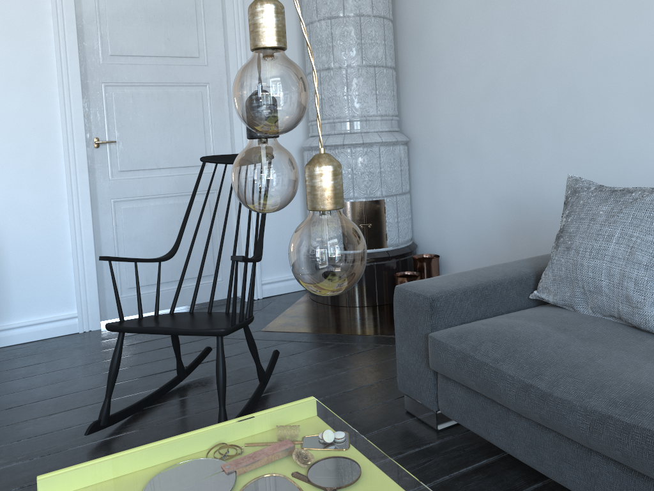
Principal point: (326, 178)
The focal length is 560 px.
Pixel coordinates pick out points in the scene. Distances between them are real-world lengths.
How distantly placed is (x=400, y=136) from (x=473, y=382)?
2152 millimetres

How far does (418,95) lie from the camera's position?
12.2ft

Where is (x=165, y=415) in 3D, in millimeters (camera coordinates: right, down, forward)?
(-632, 926, 2195)

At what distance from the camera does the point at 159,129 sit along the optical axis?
362 cm

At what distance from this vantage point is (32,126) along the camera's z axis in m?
3.23

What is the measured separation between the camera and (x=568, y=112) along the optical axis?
2.72m

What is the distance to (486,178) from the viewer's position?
3227 millimetres

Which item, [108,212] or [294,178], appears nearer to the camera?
[294,178]

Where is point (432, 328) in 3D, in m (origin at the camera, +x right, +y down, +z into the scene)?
(0.36, 0.51, 1.91)

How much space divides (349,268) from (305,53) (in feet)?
11.2

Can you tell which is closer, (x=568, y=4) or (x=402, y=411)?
(x=402, y=411)

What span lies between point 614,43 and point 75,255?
307cm

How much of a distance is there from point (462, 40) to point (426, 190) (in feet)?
3.25

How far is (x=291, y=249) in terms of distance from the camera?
52 centimetres

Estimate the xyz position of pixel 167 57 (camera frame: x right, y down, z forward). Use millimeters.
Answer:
(-1033, -781, 3646)

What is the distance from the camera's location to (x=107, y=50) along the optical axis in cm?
347

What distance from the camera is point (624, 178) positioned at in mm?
2484

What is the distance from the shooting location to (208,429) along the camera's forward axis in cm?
500

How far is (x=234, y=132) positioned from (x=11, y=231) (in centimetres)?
144

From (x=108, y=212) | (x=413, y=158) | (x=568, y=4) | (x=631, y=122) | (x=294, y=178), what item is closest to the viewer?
(x=294, y=178)

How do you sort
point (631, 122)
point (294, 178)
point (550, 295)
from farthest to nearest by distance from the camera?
point (631, 122) > point (550, 295) > point (294, 178)

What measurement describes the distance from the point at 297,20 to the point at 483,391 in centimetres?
301

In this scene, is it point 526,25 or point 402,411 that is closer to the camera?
point 402,411
